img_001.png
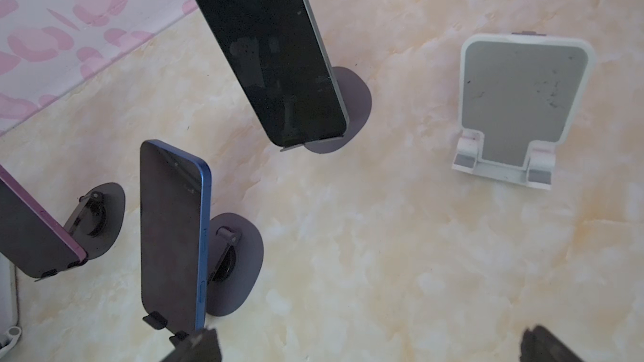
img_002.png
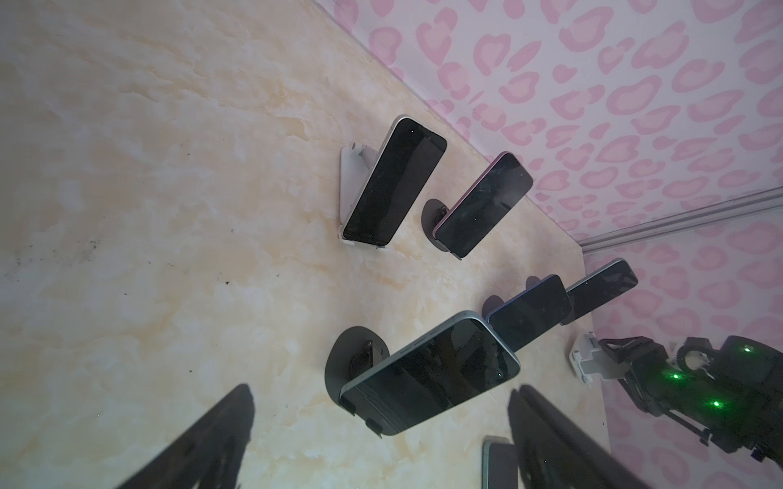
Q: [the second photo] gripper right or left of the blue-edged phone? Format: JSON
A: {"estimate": "left"}
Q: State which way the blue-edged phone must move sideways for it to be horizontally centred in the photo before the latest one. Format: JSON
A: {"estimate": "right"}
